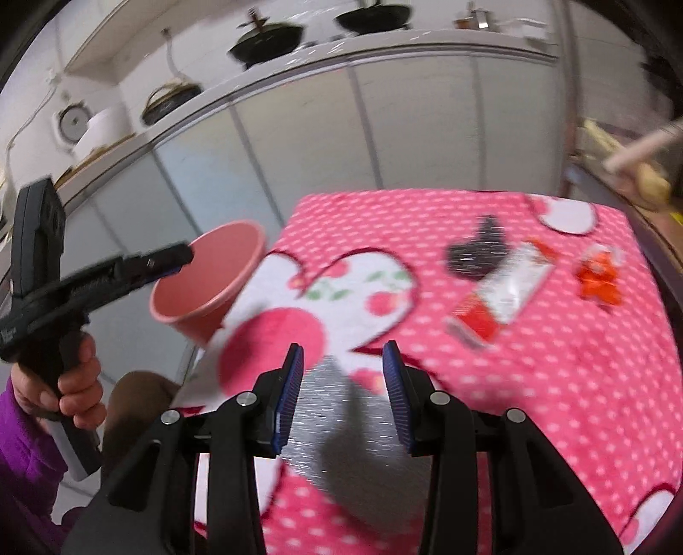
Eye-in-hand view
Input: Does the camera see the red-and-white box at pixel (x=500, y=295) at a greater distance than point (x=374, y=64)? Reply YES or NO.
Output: NO.
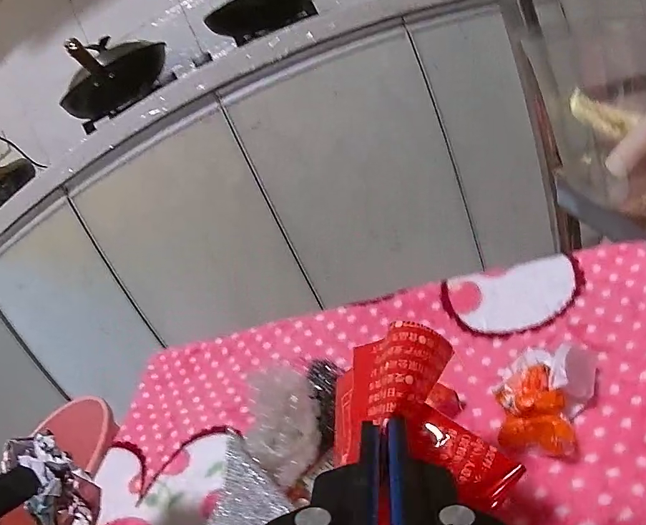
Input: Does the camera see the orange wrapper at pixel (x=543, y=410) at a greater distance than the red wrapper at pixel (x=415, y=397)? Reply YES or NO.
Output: YES.
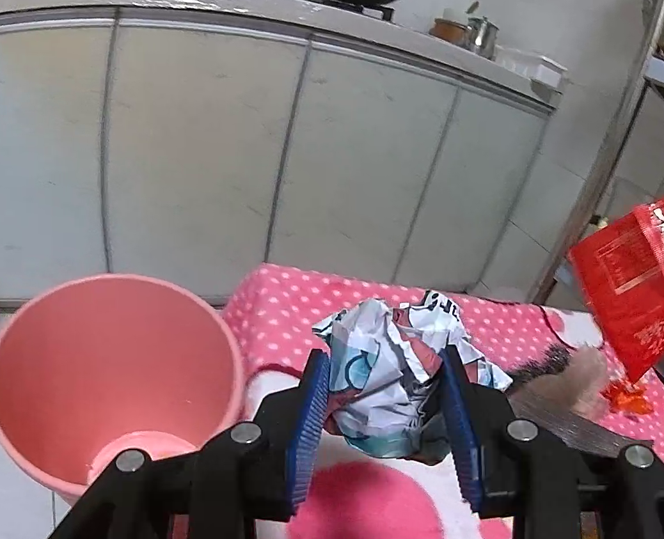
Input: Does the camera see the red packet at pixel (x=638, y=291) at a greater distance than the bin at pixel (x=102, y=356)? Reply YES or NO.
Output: NO.
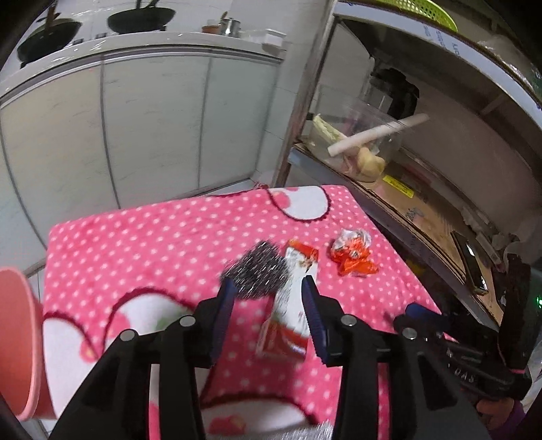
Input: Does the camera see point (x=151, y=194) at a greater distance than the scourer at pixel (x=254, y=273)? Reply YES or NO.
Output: YES.
